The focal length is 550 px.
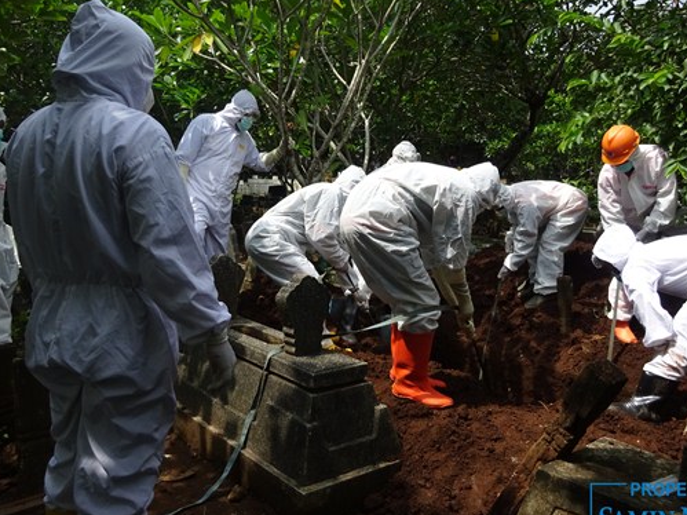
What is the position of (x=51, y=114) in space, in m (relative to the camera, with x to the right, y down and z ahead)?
(-1.03, -0.51, 1.95)

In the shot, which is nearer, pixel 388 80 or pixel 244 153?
pixel 244 153

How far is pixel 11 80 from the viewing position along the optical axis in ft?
31.2

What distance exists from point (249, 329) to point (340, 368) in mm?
1071

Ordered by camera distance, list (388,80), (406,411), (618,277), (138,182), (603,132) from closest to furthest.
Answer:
(138,182) < (406,411) < (618,277) < (603,132) < (388,80)

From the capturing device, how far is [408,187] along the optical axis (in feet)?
13.0

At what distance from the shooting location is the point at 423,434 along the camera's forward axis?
10.7 ft

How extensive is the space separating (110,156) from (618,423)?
3184 mm

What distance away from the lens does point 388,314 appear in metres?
5.74

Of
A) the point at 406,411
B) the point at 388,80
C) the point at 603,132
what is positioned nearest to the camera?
the point at 406,411

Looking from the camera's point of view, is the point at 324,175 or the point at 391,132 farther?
the point at 391,132

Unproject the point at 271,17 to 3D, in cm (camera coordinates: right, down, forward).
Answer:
(-69, -233, 526)

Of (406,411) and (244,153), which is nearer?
(406,411)

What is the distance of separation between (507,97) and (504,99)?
0.25 metres

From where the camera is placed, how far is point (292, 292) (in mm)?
2803

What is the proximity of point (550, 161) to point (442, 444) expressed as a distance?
34.4ft

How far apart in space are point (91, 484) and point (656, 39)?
4.98 meters

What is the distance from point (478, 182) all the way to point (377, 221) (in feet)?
4.64

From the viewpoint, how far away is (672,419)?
11.5ft

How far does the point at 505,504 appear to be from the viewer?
2.21m

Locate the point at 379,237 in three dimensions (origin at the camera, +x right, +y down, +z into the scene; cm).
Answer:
(25, -14, 382)

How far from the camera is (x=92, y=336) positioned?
183 cm

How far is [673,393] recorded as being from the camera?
3.62m
